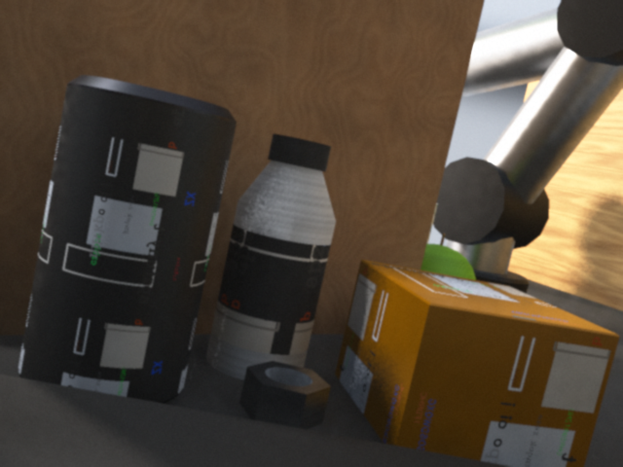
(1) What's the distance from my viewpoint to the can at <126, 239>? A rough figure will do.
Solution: Roughly 223 millimetres from the viewpoint.
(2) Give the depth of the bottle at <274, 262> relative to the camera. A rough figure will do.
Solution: The bottle at <274, 262> sits about 296 millimetres away.
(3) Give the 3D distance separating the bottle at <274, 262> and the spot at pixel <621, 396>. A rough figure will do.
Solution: I get 278 millimetres.
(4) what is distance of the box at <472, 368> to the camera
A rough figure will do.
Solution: Somewhere near 253 millimetres.
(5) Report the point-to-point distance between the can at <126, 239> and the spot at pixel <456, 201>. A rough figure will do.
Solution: Best guess: 516 millimetres.
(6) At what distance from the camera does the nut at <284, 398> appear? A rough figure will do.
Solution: Approximately 254 millimetres.
